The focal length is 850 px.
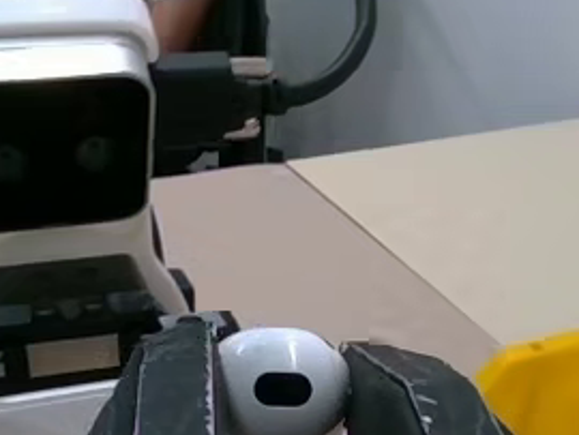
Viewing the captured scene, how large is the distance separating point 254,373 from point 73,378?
0.084 metres

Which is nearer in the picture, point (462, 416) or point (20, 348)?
point (462, 416)

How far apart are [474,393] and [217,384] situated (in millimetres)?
25

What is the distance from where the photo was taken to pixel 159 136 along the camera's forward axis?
194mm

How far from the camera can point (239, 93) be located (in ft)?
0.639

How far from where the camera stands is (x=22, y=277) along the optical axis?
0.575 feet

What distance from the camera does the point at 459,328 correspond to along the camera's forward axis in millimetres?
561

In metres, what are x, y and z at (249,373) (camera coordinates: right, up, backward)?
(-0.005, -0.018, -0.096)

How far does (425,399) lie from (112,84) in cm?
10.3

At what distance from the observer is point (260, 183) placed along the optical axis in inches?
30.23

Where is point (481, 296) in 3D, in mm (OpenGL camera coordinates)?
(134, -57, -605)

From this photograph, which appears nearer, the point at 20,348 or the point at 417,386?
the point at 417,386

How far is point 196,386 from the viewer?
0.077 metres

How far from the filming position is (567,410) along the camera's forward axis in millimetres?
409

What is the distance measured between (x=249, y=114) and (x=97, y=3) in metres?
0.045

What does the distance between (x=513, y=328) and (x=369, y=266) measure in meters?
0.120

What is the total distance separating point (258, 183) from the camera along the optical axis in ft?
2.521

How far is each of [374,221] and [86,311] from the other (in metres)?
0.547

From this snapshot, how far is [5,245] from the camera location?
0.173 m

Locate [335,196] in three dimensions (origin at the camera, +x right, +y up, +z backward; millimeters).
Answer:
(39, 17, -754)
